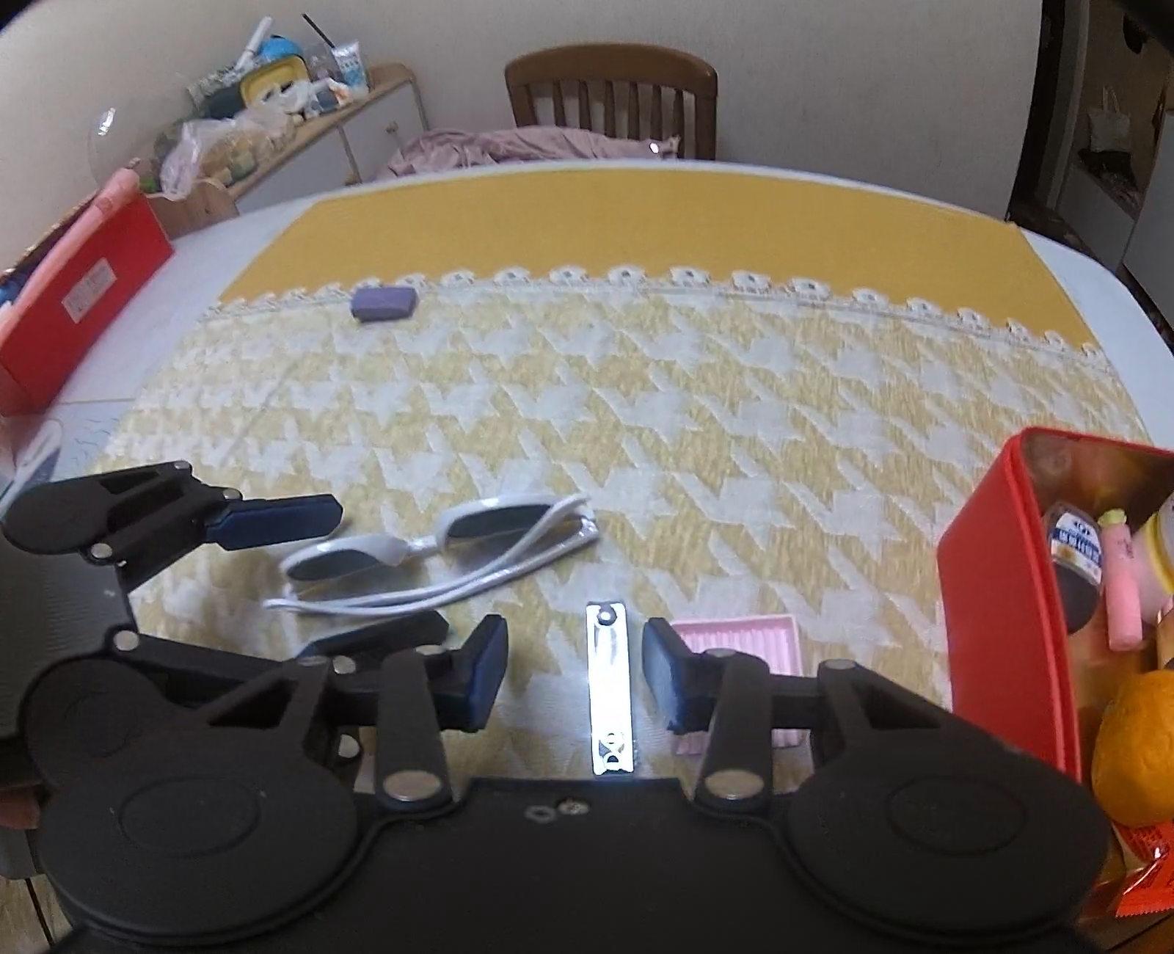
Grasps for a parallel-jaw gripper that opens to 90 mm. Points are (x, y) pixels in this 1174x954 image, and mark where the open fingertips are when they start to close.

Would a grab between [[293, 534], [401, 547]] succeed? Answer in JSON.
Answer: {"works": false, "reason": "finger_hits_object"}

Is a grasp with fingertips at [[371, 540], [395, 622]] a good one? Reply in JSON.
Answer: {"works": true}

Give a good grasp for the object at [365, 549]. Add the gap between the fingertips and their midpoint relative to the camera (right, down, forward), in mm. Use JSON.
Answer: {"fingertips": [[360, 530], [394, 641]], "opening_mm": 53, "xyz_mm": [-75, 30, 195]}

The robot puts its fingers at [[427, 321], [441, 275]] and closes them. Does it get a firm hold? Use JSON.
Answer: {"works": false, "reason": "misses"}

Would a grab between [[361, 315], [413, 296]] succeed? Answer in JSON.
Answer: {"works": false, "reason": "too_narrow"}

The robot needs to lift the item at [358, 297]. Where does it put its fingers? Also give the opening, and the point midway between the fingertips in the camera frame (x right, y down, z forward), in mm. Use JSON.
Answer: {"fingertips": [[335, 324], [441, 287]], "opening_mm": 71, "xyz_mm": [-116, -121, 309]}

